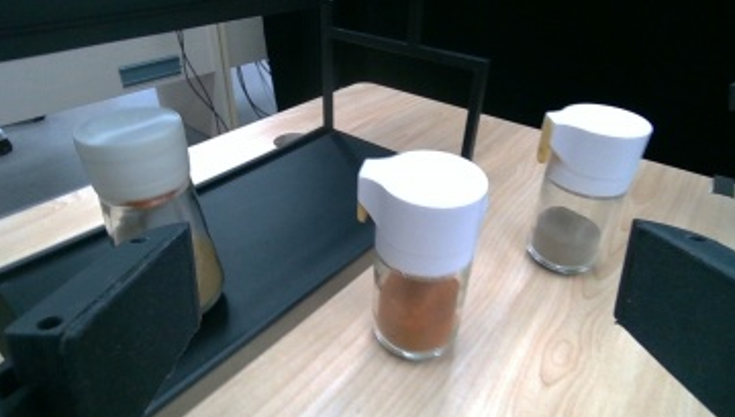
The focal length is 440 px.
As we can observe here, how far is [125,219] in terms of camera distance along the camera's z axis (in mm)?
261

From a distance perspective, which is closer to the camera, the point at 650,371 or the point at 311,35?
the point at 650,371

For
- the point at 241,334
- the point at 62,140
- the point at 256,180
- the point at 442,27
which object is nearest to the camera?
the point at 241,334

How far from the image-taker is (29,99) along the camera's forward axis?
136.0cm

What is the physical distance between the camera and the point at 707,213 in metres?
0.473

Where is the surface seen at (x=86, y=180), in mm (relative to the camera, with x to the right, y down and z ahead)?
(-1131, -111, 1751)

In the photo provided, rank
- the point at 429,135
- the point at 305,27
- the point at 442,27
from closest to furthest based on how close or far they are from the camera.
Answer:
the point at 429,135, the point at 442,27, the point at 305,27

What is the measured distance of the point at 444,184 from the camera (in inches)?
9.43

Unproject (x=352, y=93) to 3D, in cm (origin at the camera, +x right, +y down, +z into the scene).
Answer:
(-2.6, -19.4, 74.8)

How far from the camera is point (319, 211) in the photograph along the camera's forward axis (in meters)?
0.434

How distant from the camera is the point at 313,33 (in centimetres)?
144.7

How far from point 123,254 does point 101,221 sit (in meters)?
0.414

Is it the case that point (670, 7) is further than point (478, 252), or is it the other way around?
point (670, 7)

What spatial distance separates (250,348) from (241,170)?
0.229 metres

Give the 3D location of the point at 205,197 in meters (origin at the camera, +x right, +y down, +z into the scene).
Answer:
(-0.165, -0.011, 0.447)

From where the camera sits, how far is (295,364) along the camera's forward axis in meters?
0.303

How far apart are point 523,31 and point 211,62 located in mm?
1277

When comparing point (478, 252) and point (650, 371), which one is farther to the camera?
point (478, 252)

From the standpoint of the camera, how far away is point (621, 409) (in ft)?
0.945

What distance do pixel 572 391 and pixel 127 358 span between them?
0.989 ft

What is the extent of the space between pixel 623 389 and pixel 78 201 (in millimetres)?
516

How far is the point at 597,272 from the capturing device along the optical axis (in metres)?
0.390

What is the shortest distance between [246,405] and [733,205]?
53.7 cm
